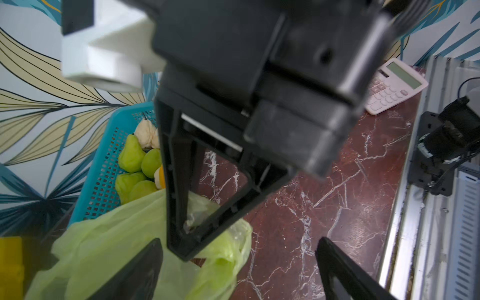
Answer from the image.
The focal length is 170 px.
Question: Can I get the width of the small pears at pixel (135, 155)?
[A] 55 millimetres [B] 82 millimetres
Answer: A

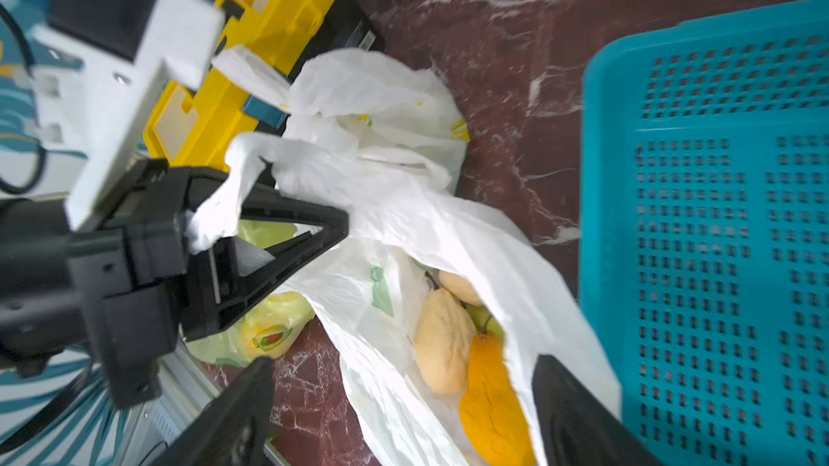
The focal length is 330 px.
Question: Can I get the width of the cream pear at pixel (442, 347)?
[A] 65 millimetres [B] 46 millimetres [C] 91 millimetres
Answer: B

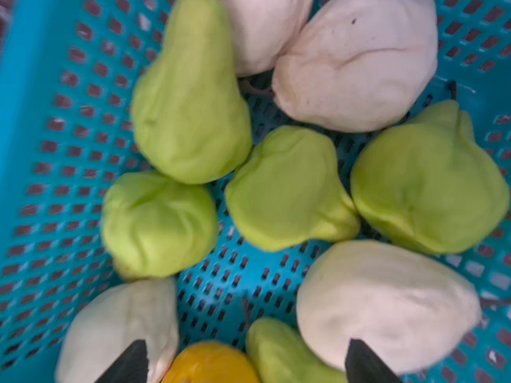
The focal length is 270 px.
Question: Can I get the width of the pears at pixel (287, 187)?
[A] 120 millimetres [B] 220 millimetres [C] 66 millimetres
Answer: C

